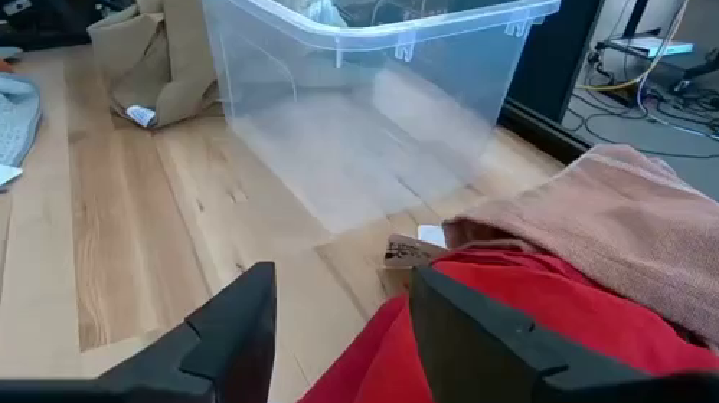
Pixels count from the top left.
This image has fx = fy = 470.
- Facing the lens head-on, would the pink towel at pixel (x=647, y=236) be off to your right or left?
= left
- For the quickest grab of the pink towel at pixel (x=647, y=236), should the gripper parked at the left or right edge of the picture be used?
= right
